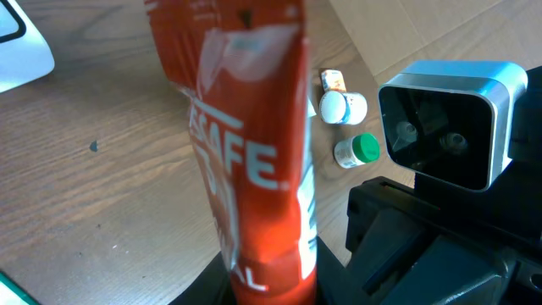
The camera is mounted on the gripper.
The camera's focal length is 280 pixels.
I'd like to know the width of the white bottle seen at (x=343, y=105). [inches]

2.8 inches

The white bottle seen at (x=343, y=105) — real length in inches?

4.4 inches

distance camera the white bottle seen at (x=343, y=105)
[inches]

24.4 inches

